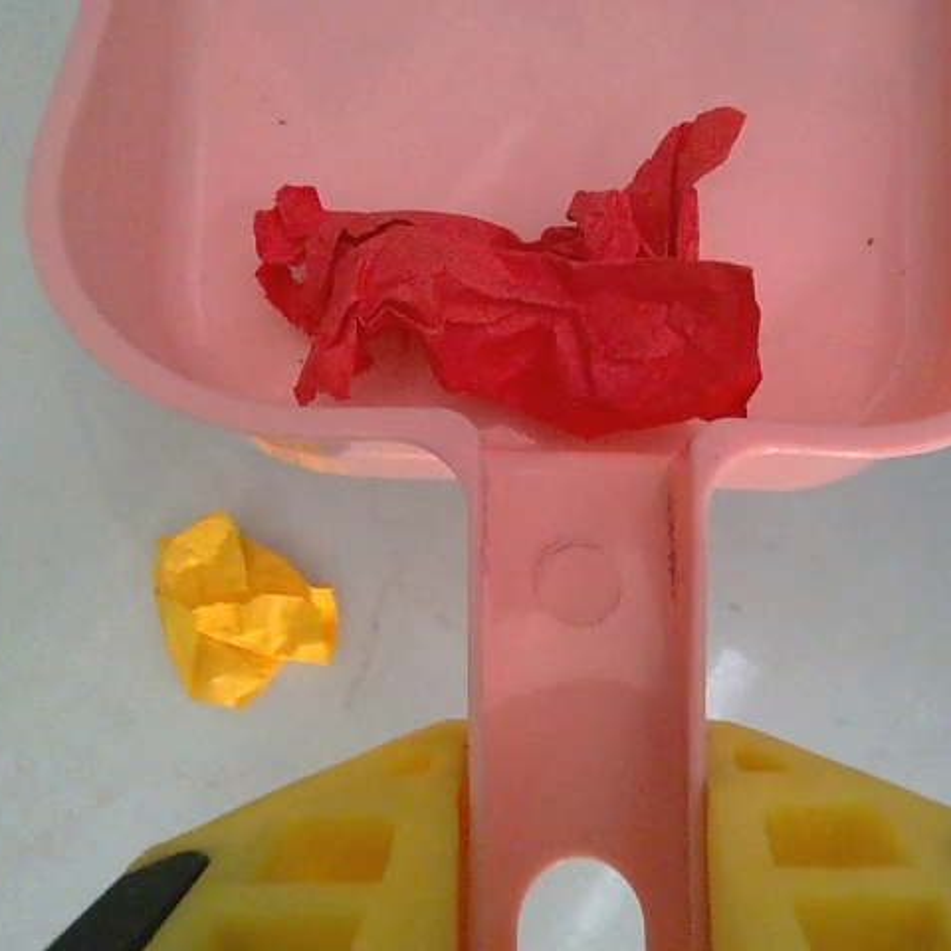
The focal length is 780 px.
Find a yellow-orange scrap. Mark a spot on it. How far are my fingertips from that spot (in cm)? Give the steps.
Where the fingertips would meet: at (586, 764), depth ≈ 9.4 cm
Yellow-orange scrap: at (242, 609), depth ≈ 20.7 cm
Forward = object depth - fingertip depth = 20.7 - 9.4 = 11.3 cm
Right of the fingertips ≈ -9.0 cm
Down from the fingertips ≈ 0.1 cm
Distance = √(forward² + right² + down²) = √(11.3² + (-9.0)² + 0.1²) = 14.4 cm
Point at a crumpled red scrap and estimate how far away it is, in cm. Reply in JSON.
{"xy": [516, 296], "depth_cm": 10.8}
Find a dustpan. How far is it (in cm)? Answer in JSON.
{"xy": [888, 117], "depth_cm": 14.5}
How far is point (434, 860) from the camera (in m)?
0.066
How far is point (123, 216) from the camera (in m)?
0.111
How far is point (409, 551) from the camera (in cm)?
23.5
